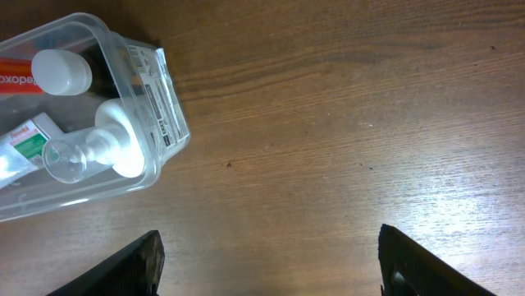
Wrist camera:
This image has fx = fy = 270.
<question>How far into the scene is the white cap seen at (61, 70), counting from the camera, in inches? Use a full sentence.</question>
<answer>The camera is 6.9 inches from the white cap seen at (61, 70).</answer>
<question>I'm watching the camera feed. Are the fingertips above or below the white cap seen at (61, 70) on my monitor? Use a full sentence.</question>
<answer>In the image, the fingertips are below the white cap seen at (61, 70).</answer>
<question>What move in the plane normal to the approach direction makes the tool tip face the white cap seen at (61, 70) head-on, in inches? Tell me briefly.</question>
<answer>Translate 5.3 inches left and 1.8 inches up.</answer>
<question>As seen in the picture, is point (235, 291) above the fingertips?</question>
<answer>No.</answer>
